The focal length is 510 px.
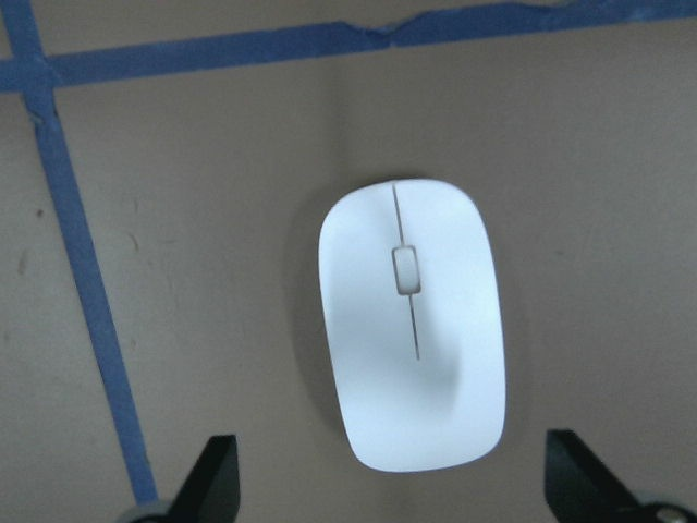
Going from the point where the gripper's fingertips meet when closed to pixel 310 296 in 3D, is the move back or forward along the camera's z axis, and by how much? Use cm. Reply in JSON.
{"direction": "forward", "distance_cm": 2.8}

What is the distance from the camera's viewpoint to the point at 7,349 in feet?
0.638

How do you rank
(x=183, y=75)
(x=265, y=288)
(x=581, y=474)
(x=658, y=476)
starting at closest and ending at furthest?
(x=581, y=474) < (x=183, y=75) < (x=265, y=288) < (x=658, y=476)

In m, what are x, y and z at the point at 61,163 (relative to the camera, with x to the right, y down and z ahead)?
(-0.099, -0.034, 0.173)

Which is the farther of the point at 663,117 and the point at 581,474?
the point at 663,117

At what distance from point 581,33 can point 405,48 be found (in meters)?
0.056

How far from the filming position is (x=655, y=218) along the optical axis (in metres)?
0.179

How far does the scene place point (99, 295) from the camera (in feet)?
0.615

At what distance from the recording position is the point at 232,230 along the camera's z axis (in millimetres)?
180

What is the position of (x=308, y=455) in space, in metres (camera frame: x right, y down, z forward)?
(-0.017, 0.080, 0.210)

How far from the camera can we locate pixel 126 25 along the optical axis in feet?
0.524

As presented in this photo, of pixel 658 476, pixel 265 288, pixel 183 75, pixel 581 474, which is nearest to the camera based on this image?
pixel 581 474

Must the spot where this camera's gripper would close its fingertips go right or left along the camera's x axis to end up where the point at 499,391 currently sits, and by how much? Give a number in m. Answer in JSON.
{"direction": "right", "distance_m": 0.039}

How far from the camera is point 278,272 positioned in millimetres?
185

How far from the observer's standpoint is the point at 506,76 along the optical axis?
16.5cm

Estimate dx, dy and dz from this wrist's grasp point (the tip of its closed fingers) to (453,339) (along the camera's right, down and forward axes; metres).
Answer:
(0.022, -0.033, 0.007)

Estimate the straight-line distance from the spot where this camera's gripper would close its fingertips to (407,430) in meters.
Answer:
0.022

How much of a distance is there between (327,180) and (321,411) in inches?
3.65

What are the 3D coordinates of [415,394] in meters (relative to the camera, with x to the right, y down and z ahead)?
(0.022, 0.045, 0.173)

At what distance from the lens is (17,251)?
18.2 cm

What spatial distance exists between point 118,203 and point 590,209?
0.166 metres

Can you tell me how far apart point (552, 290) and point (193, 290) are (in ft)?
0.437

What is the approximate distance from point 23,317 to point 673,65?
0.245 meters

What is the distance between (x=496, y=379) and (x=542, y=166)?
0.075m

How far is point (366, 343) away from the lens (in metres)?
0.167
